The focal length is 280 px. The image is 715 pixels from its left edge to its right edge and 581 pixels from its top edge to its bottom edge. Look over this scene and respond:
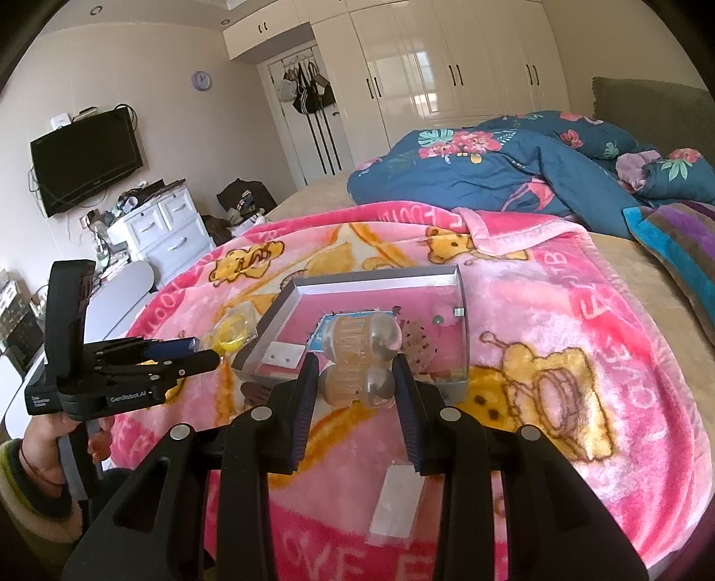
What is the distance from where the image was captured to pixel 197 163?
186.7 cm

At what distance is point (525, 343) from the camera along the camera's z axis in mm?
290

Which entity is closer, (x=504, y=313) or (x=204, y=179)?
(x=504, y=313)

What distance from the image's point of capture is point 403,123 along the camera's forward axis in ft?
7.322

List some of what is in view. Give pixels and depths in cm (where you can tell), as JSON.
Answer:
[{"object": "pink blanket", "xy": [581, 358], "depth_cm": 24.1}, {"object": "grey tray", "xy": [463, 322]}, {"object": "pearl hair clip", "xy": [358, 362], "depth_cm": 11.5}]

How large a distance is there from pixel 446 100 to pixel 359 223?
2.259 meters

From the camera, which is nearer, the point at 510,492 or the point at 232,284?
the point at 510,492

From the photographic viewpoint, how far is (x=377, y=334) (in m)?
0.113

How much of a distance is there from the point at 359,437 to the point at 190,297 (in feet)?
1.871

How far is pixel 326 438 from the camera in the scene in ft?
0.873

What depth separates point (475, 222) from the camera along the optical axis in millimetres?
507

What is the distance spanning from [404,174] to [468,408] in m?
0.581

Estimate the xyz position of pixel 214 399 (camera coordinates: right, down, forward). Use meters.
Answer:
(-0.206, 0.154, 0.342)

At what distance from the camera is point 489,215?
51.8cm

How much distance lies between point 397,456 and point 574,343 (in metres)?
0.257

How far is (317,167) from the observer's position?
3.262 meters

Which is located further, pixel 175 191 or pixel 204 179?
pixel 204 179

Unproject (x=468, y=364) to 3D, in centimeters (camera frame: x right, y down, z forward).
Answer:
(11.6, 7.3, 26.0)
